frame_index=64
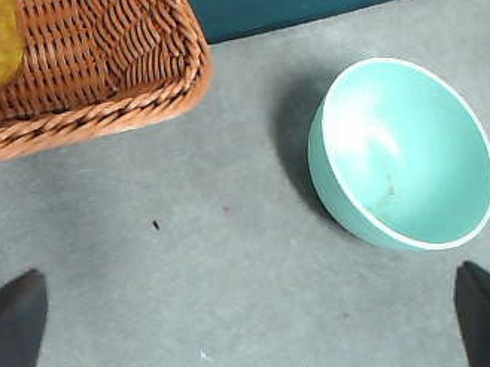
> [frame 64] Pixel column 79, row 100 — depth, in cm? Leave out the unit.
36.9
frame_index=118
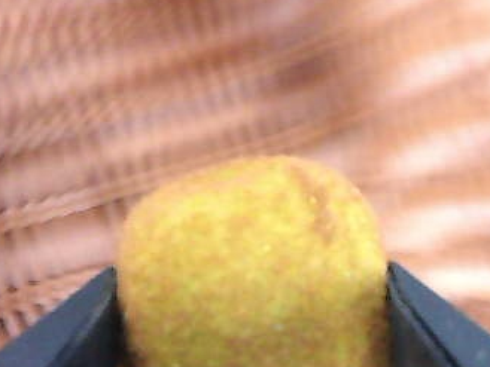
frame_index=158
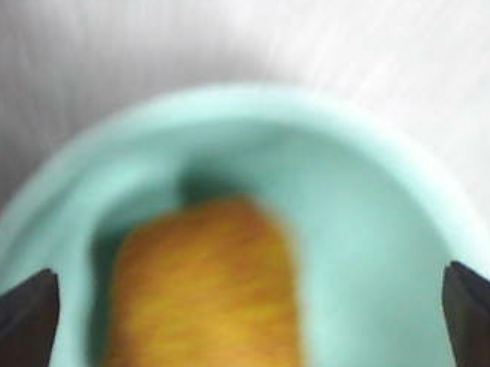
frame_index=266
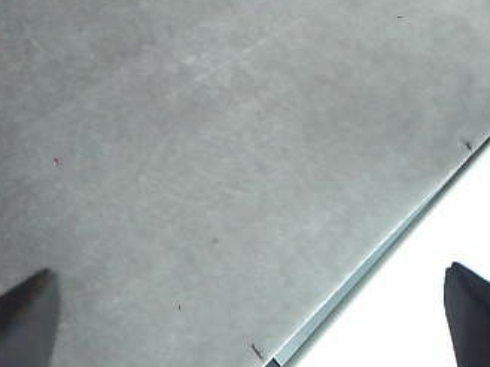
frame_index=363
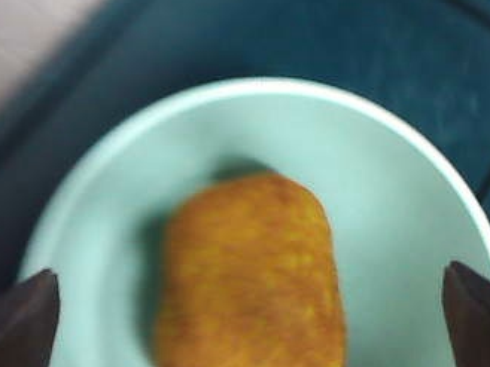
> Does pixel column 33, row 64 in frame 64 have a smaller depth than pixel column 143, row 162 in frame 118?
No
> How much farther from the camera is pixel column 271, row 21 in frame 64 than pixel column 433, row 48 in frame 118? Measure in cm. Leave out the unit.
27.5
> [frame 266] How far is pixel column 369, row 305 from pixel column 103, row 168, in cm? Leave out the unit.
16.7
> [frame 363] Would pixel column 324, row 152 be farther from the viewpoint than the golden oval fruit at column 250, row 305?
Yes
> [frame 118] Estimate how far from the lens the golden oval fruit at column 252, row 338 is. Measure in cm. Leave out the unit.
10.8
